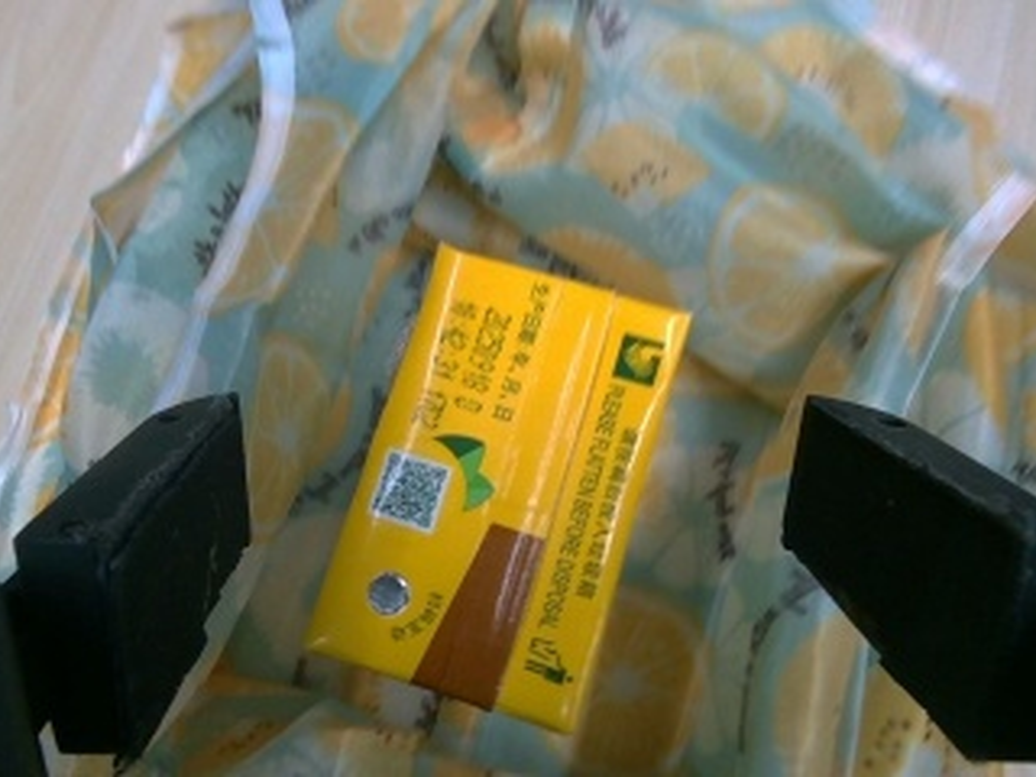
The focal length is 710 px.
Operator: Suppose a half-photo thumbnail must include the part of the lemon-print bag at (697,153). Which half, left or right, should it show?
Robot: right
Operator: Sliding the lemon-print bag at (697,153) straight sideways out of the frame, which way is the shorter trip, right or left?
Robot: right
